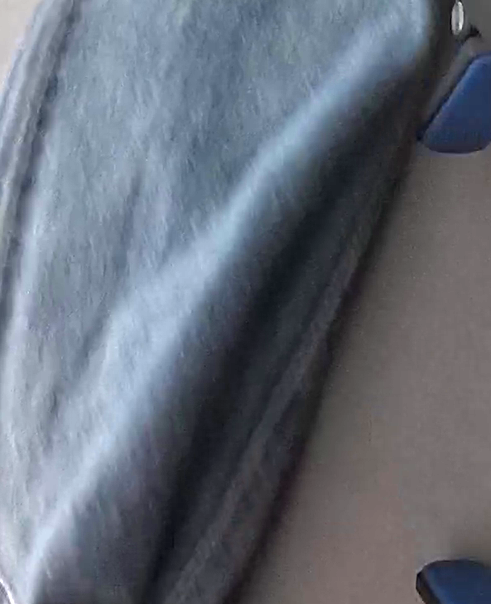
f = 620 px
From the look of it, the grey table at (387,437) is 6 in from the camera.
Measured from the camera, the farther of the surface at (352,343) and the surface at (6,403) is the surface at (6,403).
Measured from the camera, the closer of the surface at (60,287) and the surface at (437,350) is the surface at (437,350).
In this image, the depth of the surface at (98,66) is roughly 9 in.
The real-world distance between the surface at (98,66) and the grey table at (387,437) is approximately 7 in.
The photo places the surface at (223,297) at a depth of 6 in.
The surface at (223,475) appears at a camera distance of 6 in.
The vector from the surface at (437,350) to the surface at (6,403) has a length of 7 in.
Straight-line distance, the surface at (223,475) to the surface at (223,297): 2 in.
